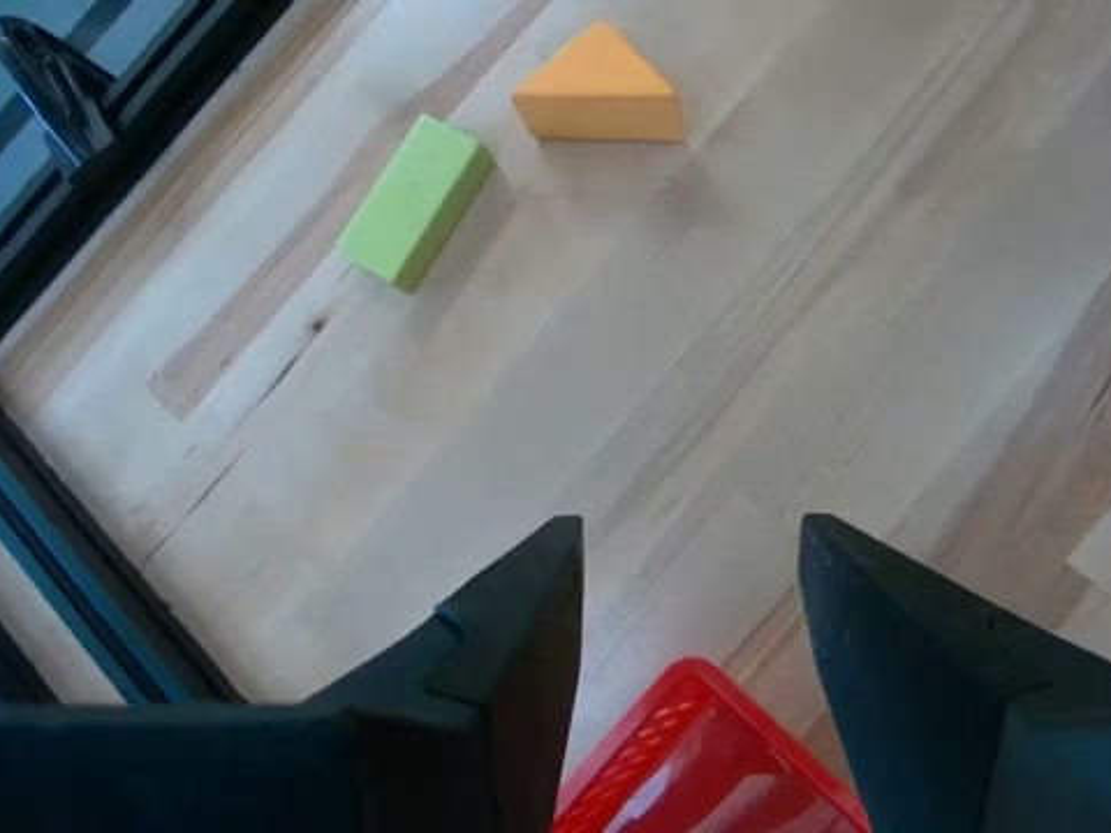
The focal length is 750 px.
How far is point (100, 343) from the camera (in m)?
0.308
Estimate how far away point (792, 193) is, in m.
0.263
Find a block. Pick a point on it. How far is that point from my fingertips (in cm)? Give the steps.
Where the fingertips would meet: pixel (701, 555), depth ~ 11.0 cm
Block: pixel (429, 183), depth ~ 27.7 cm
Forward = object depth - fingertip depth = 27.7 - 11.0 = 16.7 cm
Right of the fingertips ~ -8.5 cm
Down from the fingertips ~ -10.8 cm
Total distance = sqrt(forward**2 + right**2 + down**2) = sqrt(16.7**2 + (-8.5)**2 + (-10.8)**2) = 21.6 cm
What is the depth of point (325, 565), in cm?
27.4
